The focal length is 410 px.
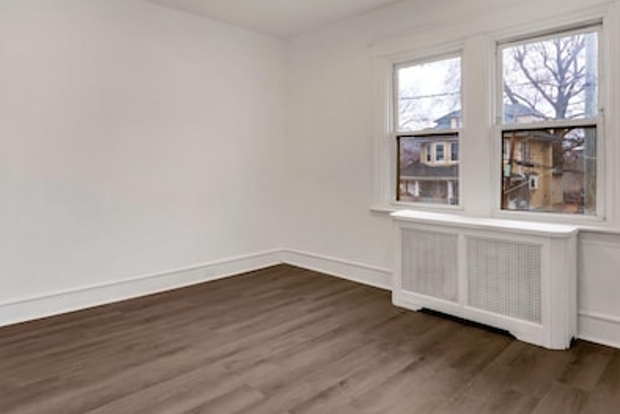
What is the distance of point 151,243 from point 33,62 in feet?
6.18

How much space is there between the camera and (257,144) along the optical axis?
4.85 metres

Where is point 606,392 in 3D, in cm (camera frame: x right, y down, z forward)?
(159, 98, 244)

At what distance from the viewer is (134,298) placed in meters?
3.84

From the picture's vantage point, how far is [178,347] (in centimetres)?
287

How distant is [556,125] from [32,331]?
13.8 ft

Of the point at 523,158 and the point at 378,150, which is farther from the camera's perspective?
the point at 378,150

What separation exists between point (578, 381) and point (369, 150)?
2546 mm

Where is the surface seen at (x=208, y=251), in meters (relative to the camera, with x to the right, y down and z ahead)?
(-1.12, 0.45, 4.46)

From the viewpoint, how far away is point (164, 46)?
3.88 meters

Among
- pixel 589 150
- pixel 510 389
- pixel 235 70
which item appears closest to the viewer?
pixel 510 389

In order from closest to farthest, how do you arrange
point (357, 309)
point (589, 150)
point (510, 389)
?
point (510, 389)
point (589, 150)
point (357, 309)

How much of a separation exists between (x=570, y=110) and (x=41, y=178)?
416 centimetres

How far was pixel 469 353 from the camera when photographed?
2898mm

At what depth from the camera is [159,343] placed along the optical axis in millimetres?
2914

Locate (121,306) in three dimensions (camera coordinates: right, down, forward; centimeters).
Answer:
(-167, 85, 363)

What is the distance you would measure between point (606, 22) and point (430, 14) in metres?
1.36

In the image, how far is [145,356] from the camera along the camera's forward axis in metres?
2.72

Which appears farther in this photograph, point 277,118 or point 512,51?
point 277,118

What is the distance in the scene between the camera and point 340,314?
3552 millimetres

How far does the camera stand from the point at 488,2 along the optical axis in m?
3.30

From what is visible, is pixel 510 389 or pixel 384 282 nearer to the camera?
pixel 510 389

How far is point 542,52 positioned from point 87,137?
3.83 metres
